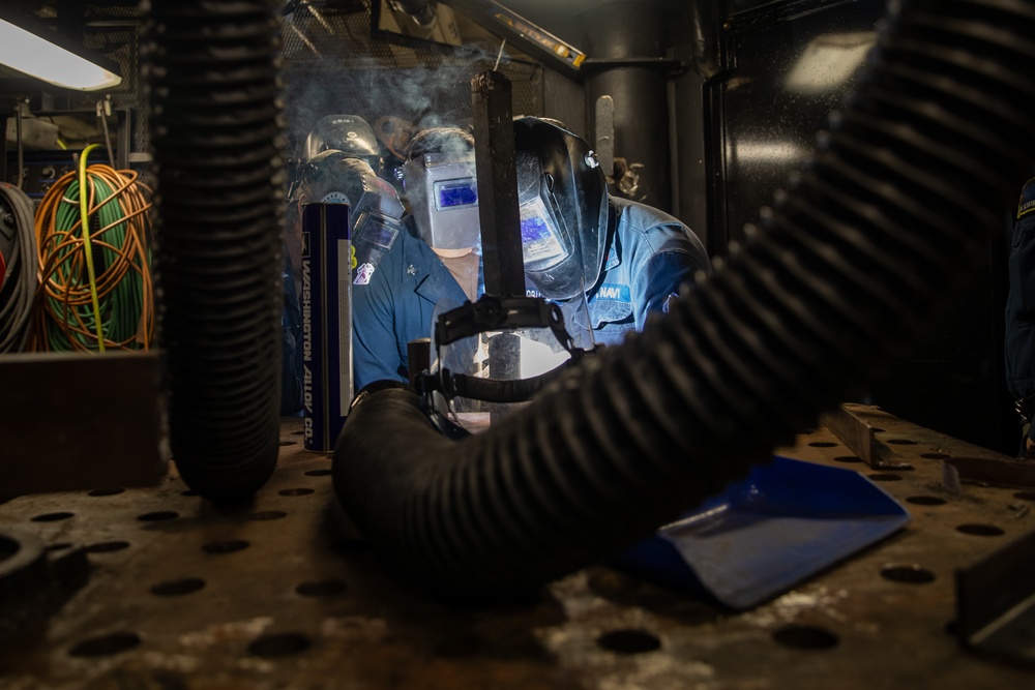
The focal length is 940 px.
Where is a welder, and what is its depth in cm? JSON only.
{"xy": [420, 256], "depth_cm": 200.6}
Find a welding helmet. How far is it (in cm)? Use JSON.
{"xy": [560, 208], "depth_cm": 158.0}
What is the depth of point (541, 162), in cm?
157.3
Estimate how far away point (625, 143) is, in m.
2.496
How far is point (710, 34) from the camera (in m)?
2.205
